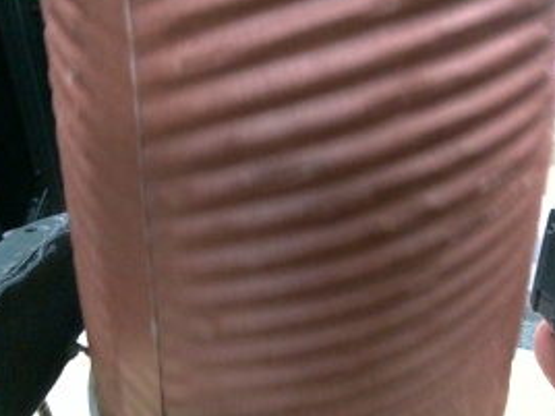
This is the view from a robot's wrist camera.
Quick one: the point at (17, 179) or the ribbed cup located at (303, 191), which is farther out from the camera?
the point at (17, 179)
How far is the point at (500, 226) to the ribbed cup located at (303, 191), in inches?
roughly 0.9 inches
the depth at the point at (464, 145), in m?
roughly 0.046 meters
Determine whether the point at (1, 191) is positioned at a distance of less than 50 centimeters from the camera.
no
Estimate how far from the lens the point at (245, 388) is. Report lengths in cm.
roughly 6.2 centimeters
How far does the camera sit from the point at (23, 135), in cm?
roughly 119.1 centimeters
